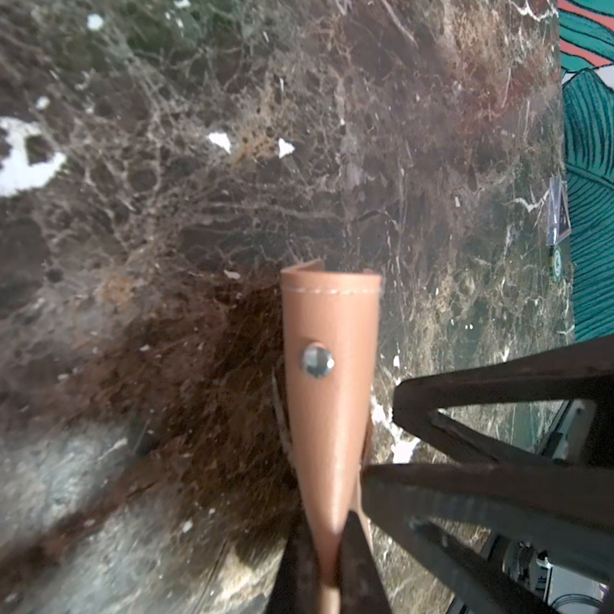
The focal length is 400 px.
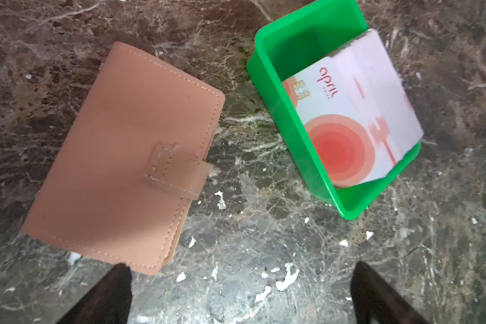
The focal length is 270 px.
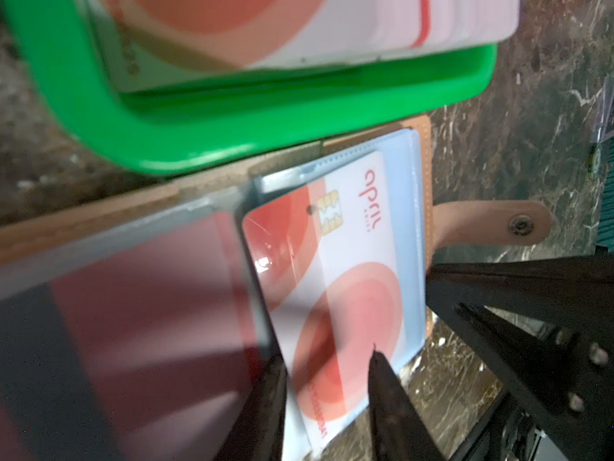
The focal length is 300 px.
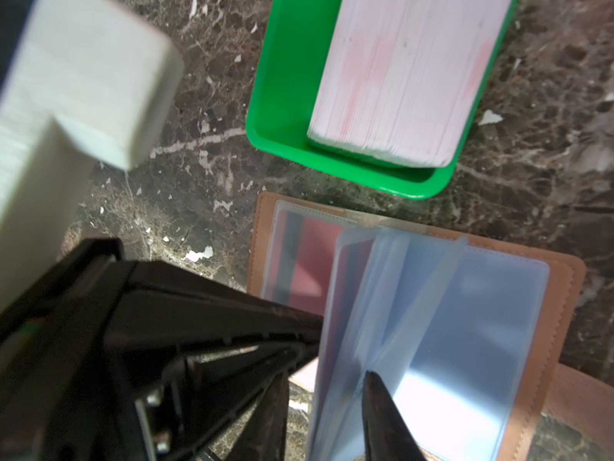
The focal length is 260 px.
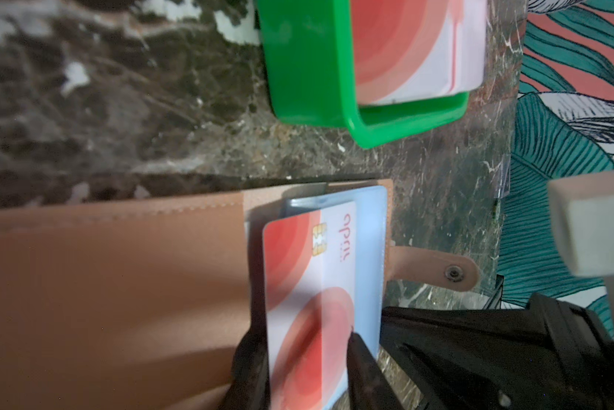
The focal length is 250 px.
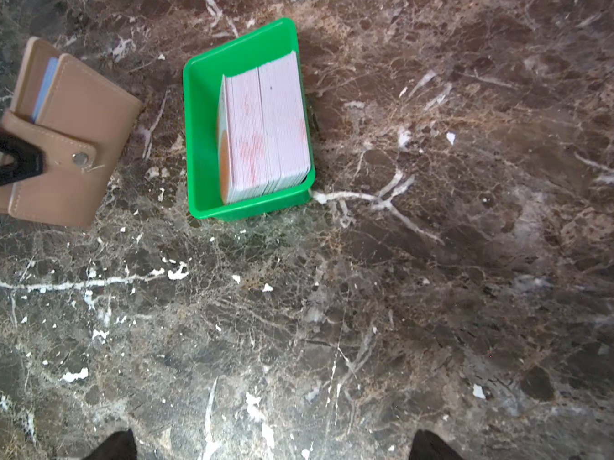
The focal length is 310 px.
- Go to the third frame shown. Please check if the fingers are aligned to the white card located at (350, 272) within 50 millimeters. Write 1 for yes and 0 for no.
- 1
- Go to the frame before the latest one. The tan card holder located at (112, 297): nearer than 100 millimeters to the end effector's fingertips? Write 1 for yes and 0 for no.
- 1
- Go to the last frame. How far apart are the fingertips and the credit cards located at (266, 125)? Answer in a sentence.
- The distance separating the credit cards located at (266, 125) from the fingertips is 186 millimeters.
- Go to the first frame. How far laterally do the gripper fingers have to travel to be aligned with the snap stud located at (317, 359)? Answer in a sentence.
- The lateral shift required before the jaws line up with the snap stud located at (317, 359) is 2 millimeters left.
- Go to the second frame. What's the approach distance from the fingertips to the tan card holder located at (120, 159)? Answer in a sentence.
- Depth-wise, along the approach, the tan card holder located at (120, 159) lies in front of the fingers by 57 millimeters.
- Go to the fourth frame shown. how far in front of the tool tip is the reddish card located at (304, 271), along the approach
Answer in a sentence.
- Only counting the approach direction, the reddish card located at (304, 271) is forward of the fingertip plane by 73 millimeters.
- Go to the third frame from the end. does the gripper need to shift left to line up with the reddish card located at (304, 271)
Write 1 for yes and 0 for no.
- 1
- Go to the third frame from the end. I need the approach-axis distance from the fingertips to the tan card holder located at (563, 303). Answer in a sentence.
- The forward offset of the tan card holder located at (563, 303) from the gripper's fingertips along the gripper's axis is 22 millimeters.
